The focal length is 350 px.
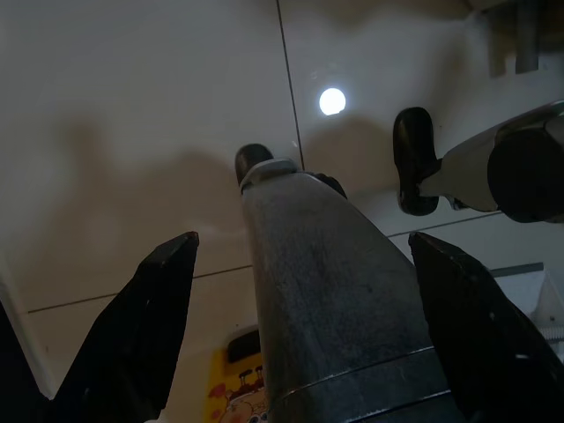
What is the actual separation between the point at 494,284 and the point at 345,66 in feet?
1.857

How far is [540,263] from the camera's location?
28.24 inches

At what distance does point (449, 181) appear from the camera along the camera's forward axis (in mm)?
458

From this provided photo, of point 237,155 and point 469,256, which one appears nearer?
point 469,256

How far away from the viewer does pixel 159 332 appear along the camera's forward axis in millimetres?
81

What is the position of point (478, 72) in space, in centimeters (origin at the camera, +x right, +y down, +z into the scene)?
(33.9, -24.2, 60.4)

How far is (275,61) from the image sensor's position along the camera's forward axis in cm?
56.1

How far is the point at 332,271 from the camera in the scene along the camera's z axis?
0.436ft

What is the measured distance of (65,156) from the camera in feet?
1.798

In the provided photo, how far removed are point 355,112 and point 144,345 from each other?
58.4 cm

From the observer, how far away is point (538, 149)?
0.939 feet

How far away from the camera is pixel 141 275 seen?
3.32 inches

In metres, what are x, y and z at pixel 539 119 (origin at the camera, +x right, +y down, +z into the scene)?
(0.219, -0.079, 0.295)

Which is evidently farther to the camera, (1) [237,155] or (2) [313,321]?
(1) [237,155]

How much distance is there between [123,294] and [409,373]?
0.078 m

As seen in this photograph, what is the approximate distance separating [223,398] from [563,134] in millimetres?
572

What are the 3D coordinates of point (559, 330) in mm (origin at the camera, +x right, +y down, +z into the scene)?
(589, 250, 741)

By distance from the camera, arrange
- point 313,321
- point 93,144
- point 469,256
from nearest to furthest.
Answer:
point 469,256
point 313,321
point 93,144

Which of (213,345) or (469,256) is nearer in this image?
(469,256)

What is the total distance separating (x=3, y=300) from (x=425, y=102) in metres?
0.796

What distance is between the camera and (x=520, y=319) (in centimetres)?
7.2

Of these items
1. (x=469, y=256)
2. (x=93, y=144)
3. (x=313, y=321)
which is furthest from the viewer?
(x=93, y=144)

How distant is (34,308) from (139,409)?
26.49 inches
